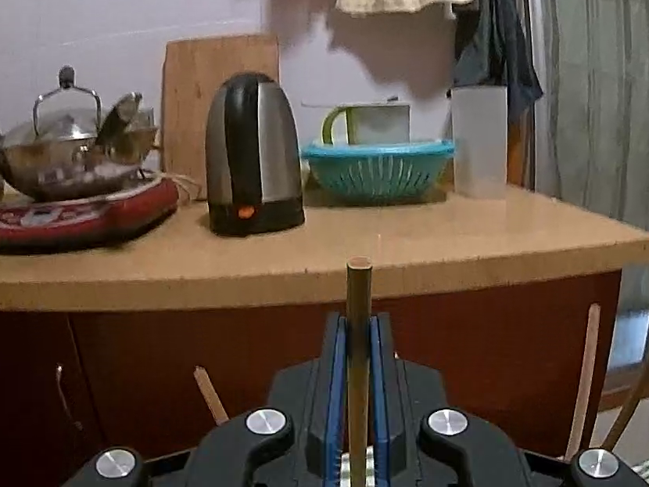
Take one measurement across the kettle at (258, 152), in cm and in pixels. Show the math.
Actual size ≈ 13.7 cm
Endpoints: (206, 156), (297, 150)
Size in pixels = √((297 − 206)² + (156 − 150)²) = 91 px
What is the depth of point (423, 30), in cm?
106.6
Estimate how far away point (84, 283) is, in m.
0.494
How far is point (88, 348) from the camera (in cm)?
52.0
